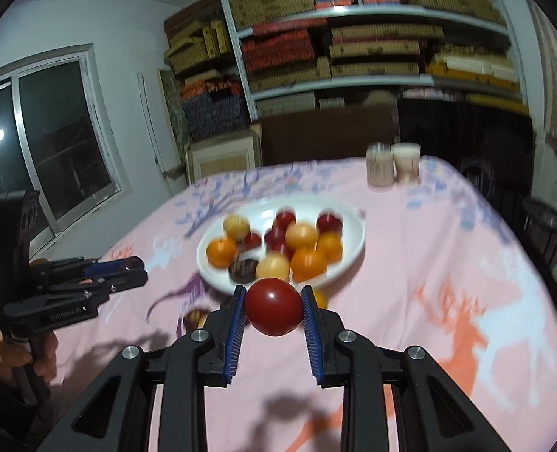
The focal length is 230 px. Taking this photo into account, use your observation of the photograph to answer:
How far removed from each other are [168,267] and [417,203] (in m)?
0.485

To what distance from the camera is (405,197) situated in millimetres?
433

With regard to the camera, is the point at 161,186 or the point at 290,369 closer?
the point at 290,369

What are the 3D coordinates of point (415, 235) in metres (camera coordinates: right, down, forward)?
(0.215, 0.014, 0.320)

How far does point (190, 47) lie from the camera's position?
128.4 centimetres

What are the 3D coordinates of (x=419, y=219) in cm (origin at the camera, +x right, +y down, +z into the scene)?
(24.6, -1.2, 35.2)

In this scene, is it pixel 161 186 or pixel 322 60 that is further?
pixel 161 186

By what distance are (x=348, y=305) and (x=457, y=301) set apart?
0.137 m

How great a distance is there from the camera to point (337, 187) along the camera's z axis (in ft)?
1.757

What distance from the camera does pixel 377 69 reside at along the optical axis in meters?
1.023

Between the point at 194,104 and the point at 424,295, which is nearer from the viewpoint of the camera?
the point at 424,295

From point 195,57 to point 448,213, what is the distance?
1.844m

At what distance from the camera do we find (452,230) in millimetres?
289

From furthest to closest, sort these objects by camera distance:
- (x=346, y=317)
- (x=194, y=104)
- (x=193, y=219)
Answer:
(x=194, y=104)
(x=193, y=219)
(x=346, y=317)

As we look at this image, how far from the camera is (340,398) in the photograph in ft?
0.491

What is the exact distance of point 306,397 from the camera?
0.525ft

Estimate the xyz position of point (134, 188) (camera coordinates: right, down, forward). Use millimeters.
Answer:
(-978, -262, 1351)

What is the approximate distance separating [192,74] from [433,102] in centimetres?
176.2

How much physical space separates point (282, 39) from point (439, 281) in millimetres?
1390

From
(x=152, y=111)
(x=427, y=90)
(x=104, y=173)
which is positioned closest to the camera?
(x=427, y=90)

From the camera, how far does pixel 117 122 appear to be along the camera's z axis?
1149 millimetres

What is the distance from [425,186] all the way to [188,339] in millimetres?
544

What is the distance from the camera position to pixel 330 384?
0.061 metres
